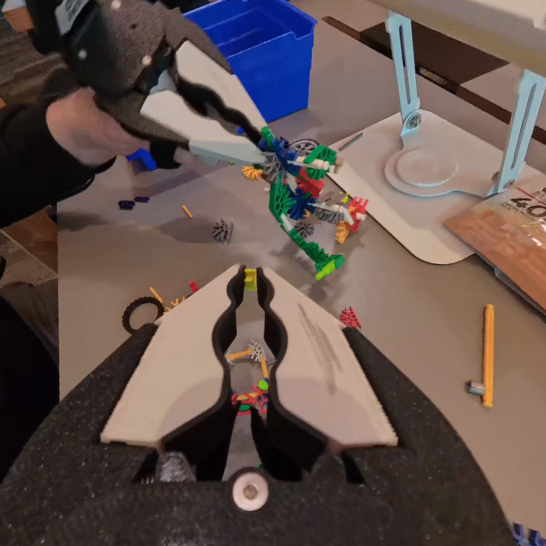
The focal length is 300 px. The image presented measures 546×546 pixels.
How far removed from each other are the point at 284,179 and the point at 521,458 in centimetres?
26.1

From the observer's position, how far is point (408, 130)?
0.41m

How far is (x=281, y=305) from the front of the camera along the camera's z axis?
10.5 cm

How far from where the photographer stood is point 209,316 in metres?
0.10

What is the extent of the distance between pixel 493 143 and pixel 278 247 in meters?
0.28

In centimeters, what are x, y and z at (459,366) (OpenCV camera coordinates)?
(14.6, 7.6, 24.2)

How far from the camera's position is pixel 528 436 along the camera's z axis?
0.21 m

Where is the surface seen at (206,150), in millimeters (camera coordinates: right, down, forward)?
(-52, -91, 234)

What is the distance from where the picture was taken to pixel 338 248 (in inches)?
12.91

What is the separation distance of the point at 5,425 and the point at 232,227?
31.8cm

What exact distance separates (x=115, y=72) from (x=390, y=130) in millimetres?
337

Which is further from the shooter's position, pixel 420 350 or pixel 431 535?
pixel 420 350

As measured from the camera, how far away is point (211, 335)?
0.291 ft

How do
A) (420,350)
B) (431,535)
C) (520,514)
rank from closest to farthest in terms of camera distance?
1. (431,535)
2. (520,514)
3. (420,350)

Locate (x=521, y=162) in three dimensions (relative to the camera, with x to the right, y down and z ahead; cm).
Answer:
(22.1, -9.7, 29.6)

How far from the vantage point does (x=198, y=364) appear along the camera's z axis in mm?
78

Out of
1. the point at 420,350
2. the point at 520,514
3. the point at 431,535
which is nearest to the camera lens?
the point at 431,535

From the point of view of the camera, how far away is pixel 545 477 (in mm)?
195

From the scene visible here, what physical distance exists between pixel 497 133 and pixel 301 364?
1.467 ft

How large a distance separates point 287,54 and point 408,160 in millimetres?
212

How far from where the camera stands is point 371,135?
1.393 feet

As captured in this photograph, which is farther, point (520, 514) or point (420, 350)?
point (420, 350)
